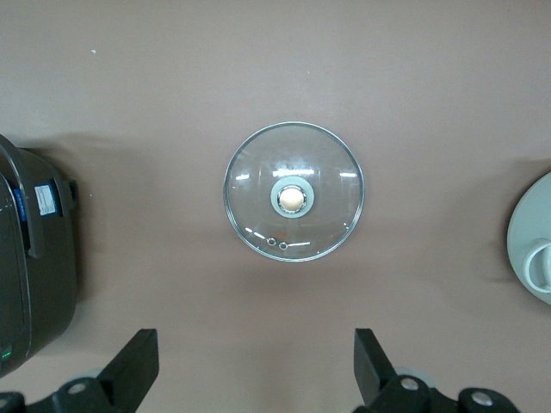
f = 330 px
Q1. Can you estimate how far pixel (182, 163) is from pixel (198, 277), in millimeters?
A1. 207 mm or so.

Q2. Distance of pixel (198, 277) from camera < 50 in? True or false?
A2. true

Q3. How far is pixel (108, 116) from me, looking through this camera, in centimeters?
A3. Pixel (108, 116) sits about 57.1 cm away.

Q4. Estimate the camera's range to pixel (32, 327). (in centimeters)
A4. Pixel (32, 327) sits about 48.5 cm away.

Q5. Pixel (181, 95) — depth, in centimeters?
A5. 55.7 cm.

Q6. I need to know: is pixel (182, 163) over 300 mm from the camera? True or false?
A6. true

